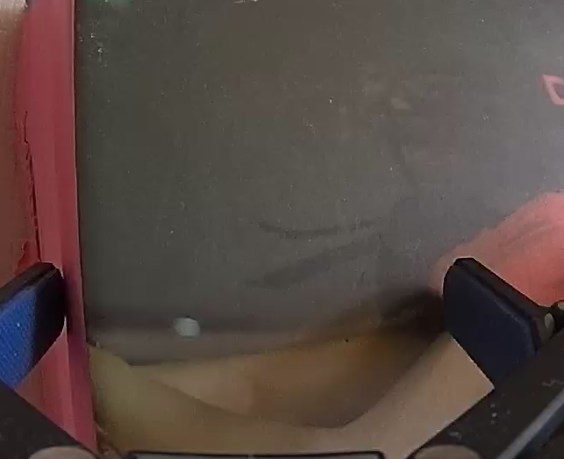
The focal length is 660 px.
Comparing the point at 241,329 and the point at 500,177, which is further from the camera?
the point at 500,177

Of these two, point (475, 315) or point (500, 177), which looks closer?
point (475, 315)

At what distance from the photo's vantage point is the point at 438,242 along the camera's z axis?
16.0 centimetres

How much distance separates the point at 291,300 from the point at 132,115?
52mm

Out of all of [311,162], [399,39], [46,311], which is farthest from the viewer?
[399,39]

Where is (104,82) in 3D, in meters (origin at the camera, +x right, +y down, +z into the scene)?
(-0.039, -0.031, 0.136)

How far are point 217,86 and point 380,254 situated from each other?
0.177 feet

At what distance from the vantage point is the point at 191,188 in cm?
13.7

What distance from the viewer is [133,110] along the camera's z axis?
137mm

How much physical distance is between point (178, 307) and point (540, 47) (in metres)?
0.14

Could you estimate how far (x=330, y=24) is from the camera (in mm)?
165

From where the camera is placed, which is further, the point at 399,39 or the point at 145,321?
the point at 399,39

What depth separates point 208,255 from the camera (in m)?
0.14

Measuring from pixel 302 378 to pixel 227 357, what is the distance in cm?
1.7

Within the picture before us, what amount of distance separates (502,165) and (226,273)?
0.09m

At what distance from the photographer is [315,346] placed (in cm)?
14.0

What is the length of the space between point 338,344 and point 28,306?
6.5 cm

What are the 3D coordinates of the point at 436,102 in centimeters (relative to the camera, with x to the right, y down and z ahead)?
(4.2, -3.3, 17.2)

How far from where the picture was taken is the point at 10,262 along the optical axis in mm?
246

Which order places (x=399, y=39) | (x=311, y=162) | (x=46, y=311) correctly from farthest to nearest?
(x=399, y=39) > (x=311, y=162) > (x=46, y=311)

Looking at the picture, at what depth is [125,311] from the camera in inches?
4.96

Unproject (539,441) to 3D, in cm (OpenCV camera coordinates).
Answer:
(3.1, 2.7, 7.2)

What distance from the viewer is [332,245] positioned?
0.15 metres
